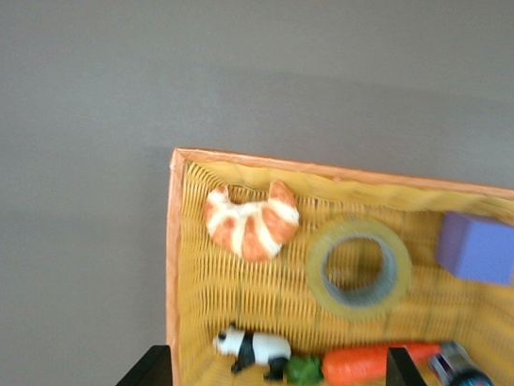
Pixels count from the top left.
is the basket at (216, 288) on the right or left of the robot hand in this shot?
Left.
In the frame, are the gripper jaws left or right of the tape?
Left.
